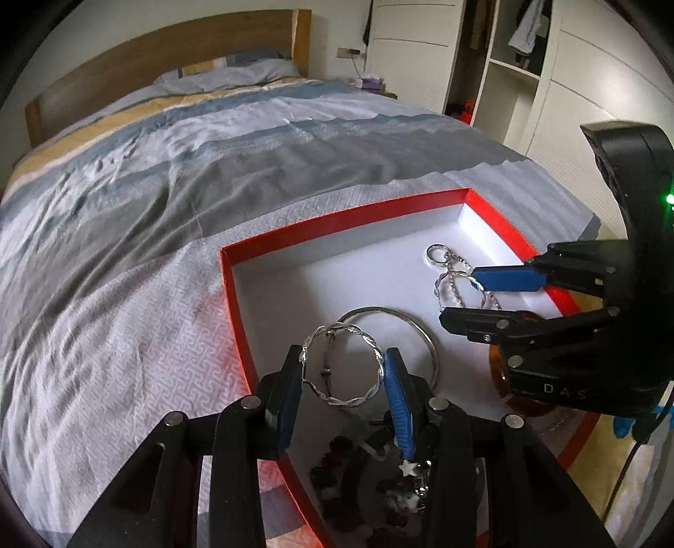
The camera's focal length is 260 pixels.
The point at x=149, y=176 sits 27cm from the camera.
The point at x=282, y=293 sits 16cm from the camera.
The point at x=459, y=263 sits 19cm from the camera.
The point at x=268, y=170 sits 26cm from the camera.
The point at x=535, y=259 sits 14cm from the camera.
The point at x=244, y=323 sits 14cm from the camera.
